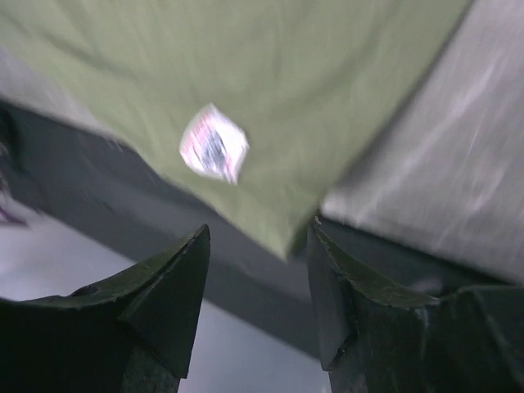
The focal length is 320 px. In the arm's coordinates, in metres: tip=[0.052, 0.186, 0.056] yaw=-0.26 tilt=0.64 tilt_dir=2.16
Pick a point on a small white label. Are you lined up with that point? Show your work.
Small white label: at (214, 145)
Spot straight below the gripper: (303, 191)
Error right in the image ≈ -0.062 m
Error up in the image ≈ 0.020 m
Image right, in the arm's axes = (cos(yaw), sin(yaw)) = (cos(-0.26), sin(-0.26)) = (0.966, -0.257)
Image up, in the arm's axes = (-sin(yaw), cos(yaw)) = (0.257, 0.966)
Move = error right × image right + error up × image up = -0.062 × (0.966, -0.257) + 0.020 × (0.257, 0.966) = (-0.055, 0.035) m
Goal = tip + move = (0.052, 0.186) + (-0.055, 0.035) = (-0.003, 0.221) m
Distance to move = √((-0.055)² + 0.035²) = 0.065 m
Lined up (within 0.02 m)? 0.065 ≥ 0.02, so no
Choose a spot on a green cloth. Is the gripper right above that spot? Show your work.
Green cloth: at (312, 75)
Spot straight below the gripper: (303, 191)
Error right in the image ≈ 0.001 m
Error up in the image ≈ 0.065 m
Image right, in the arm's axes = (cos(yaw), sin(yaw)) = (cos(-0.26), sin(-0.26)) = (0.966, -0.257)
Image up, in the arm's axes = (-sin(yaw), cos(yaw)) = (0.257, 0.966)
Move = error right × image right + error up × image up = 0.001 × (0.966, -0.257) + 0.065 × (0.257, 0.966) = (0.018, 0.063) m
Goal = tip + move = (0.052, 0.186) + (0.018, 0.063) = (0.070, 0.249) m
Distance to move = √(0.018² + 0.063²) = 0.066 m
Lined up (within 0.02 m)? 0.066 ≥ 0.02, so no
